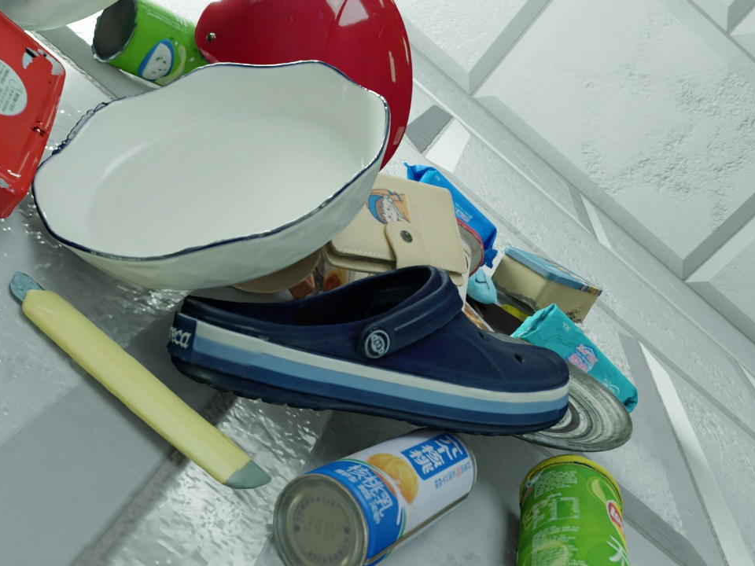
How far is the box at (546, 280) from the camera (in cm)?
93.7
